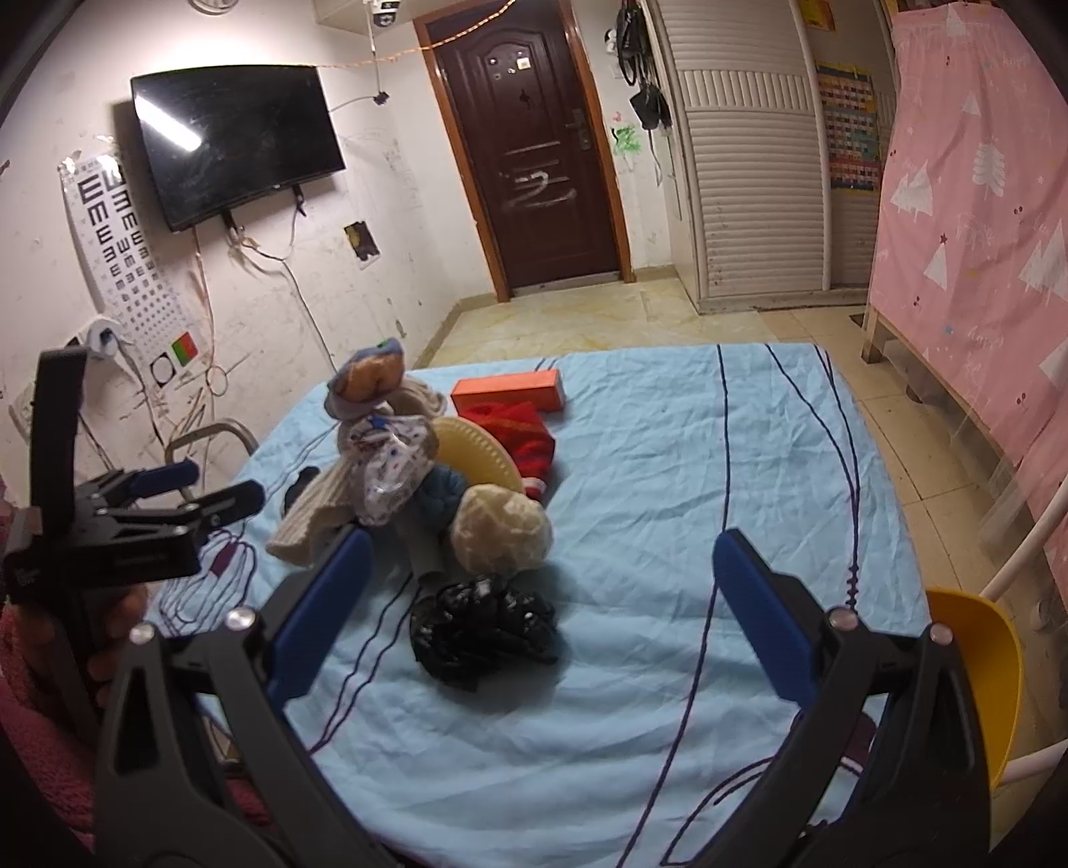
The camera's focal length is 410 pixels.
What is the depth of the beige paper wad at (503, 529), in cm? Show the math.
Physical span ~ 5.2 cm
Endpoints: (449, 529), (551, 529)
Apparent span = 551 - 449 = 102 px
Depth = focal length * physical span / apparent span = 410 * 5.2 / 102 = 20.9 cm
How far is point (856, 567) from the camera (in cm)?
15.9
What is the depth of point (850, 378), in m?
1.303
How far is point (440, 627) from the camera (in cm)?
16.1
